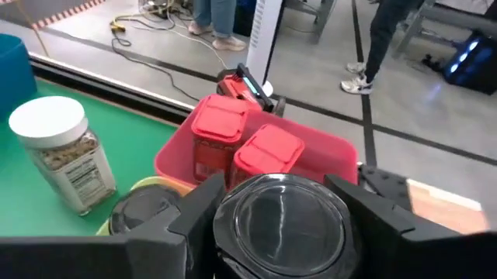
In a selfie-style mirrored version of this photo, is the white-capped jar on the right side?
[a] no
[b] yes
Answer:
b
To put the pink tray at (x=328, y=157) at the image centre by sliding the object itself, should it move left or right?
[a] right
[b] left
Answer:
b
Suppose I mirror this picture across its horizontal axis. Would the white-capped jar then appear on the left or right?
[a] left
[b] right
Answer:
a
